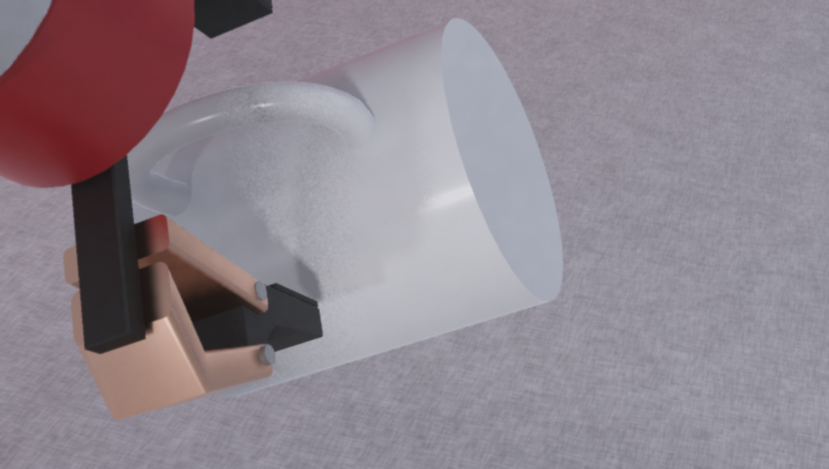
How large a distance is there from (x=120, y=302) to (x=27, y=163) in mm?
33

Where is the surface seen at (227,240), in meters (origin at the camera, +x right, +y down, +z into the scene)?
(-0.051, 0.002, 0.349)

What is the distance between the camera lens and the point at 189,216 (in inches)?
13.92

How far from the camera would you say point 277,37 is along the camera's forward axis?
104.66 inches

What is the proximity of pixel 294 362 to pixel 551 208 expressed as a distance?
0.093m

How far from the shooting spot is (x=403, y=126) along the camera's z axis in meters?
0.332

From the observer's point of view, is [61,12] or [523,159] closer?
[61,12]

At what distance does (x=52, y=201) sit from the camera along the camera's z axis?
6.829 feet

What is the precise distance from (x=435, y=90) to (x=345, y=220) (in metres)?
0.041

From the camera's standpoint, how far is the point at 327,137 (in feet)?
1.120

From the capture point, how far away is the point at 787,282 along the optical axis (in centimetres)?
187.2

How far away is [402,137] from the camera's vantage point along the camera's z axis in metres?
0.331

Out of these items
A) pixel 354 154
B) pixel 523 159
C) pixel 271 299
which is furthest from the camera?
pixel 523 159

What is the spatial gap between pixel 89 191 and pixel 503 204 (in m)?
0.124

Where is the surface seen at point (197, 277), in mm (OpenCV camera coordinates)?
(-46, 9, 271)

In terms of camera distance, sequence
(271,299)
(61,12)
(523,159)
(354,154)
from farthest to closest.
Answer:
(523,159)
(354,154)
(271,299)
(61,12)

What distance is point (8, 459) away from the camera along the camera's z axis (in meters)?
1.550

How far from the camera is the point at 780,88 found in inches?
96.04

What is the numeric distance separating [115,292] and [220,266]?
0.028 metres

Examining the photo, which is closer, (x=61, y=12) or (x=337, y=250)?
(x=61, y=12)

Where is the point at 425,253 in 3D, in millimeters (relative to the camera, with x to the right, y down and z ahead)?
(3, 5, 335)

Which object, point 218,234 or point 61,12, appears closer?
point 61,12

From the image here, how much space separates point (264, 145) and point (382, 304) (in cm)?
5.4
